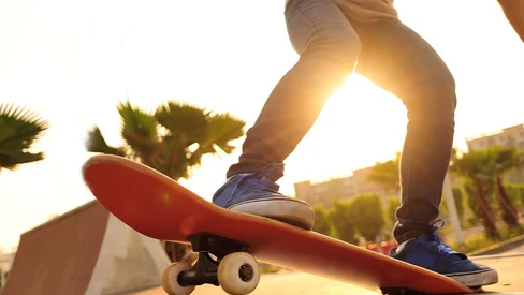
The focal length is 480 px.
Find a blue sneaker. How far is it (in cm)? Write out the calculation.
Location: (444, 260)
Edges: (399, 244), (497, 281)
Size in the image = √((497 − 399)² + (281 − 244)²) = 105 px
Real size ≈ 23.1 cm
Depth = focal length × real size / size in the image = 480 × 23.1 / 105 = 105.6 cm
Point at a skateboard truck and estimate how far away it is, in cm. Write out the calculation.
Location: (213, 267)
Edges: (161, 276), (257, 263)
Size in the image = √((257 − 161)² + (276 − 263)²) = 97 px
Real size ≈ 17.5 cm
Depth = focal length × real size / size in the image = 480 × 17.5 / 97 = 86.6 cm
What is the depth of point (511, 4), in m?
1.17
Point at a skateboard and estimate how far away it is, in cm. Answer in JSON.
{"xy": [257, 245], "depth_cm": 92.5}
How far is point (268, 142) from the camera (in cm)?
98.0
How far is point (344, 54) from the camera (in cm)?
104.7
